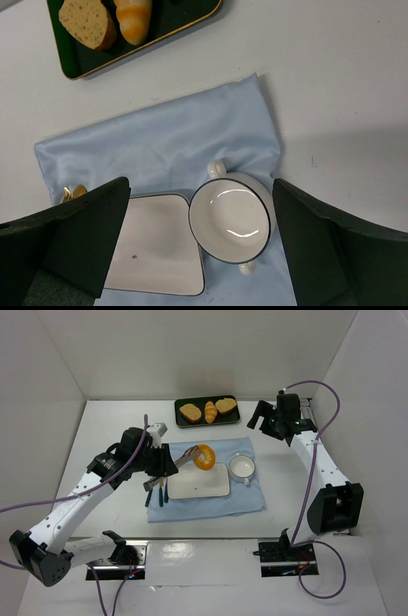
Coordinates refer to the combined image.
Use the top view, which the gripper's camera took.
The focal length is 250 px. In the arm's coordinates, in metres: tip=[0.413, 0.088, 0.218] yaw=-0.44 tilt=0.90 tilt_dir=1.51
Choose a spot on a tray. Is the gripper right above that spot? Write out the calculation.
Tray: pixel (72, 63)
Going straight down, the gripper lands at: (267, 158)
Offset right in the picture ≈ -0.344 m
Offset up in the picture ≈ 0.158 m
Picture right, in the arm's axes = (cos(yaw), sin(yaw)) = (cos(-0.44), sin(-0.44)) = (0.905, -0.426)
Picture up, in the arm's axes = (-sin(yaw), cos(yaw)) = (0.426, 0.905)
Move = offset right × picture right + offset up × picture up = -0.344 × (0.905, -0.426) + 0.158 × (0.426, 0.905) = (-0.244, 0.290) m
Target = tip + move = (0.413, 0.088) + (-0.244, 0.290) = (0.169, 0.378) m
Distance to move = √((-0.244)² + 0.290²) = 0.379 m
Lined up (within 0.02 m)? 0.379 ≥ 0.02, so no
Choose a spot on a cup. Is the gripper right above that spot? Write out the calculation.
Cup: pixel (231, 219)
Going straight down, the gripper lands at: (267, 158)
Offset right in the picture ≈ -0.049 m
Offset up in the picture ≈ -0.086 m
Picture right, in the arm's axes = (cos(yaw), sin(yaw)) = (cos(-0.44), sin(-0.44)) = (0.905, -0.426)
Picture up, in the arm's axes = (-sin(yaw), cos(yaw)) = (0.426, 0.905)
Move = offset right × picture right + offset up × picture up = -0.049 × (0.905, -0.426) + (-0.086) × (0.426, 0.905) = (-0.081, -0.057) m
Target = tip + move = (0.413, 0.088) + (-0.081, -0.057) = (0.332, 0.031) m
Distance to move = √((-0.081)² + (-0.057)²) = 0.099 m
Lined up (within 0.02 m)? 0.099 ≥ 0.02, so no
